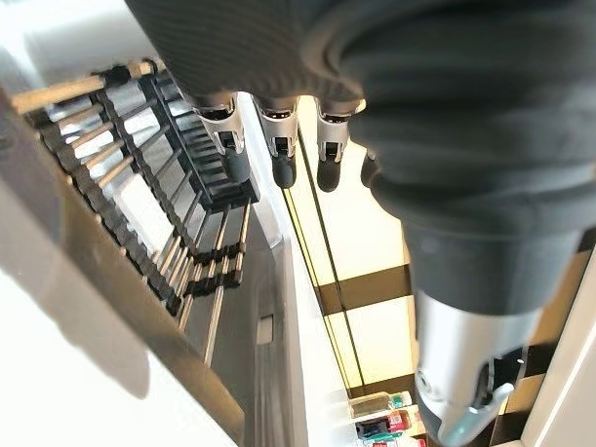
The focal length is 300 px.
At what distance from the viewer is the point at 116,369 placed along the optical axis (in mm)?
98

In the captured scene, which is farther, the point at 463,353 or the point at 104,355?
the point at 104,355

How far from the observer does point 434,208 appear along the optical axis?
2.26 inches

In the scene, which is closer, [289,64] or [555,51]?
[555,51]

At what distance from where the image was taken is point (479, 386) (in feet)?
0.235

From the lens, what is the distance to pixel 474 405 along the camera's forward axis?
0.247ft

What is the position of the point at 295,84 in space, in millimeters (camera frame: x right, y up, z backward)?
(-1, 37, -85)

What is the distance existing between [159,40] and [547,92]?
0.084 meters

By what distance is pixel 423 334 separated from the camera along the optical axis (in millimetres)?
76

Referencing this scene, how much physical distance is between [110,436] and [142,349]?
0.030 m

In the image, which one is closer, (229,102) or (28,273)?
(28,273)

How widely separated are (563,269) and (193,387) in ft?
0.469

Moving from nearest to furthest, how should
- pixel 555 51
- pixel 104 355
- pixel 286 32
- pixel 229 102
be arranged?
pixel 555 51, pixel 286 32, pixel 104 355, pixel 229 102

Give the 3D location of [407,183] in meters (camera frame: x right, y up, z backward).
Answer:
(0.022, 0.008, -0.061)

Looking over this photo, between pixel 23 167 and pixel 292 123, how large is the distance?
0.116 m

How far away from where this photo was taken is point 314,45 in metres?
0.063

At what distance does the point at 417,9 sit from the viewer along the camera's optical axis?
48 millimetres

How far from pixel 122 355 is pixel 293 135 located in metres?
0.136

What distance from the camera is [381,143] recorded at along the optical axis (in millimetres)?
61

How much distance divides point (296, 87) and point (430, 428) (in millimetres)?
108

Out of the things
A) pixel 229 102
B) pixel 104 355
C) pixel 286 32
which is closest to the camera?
pixel 286 32

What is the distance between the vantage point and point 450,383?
0.074m

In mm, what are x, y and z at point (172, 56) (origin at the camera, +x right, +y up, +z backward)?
(-33, 44, -86)
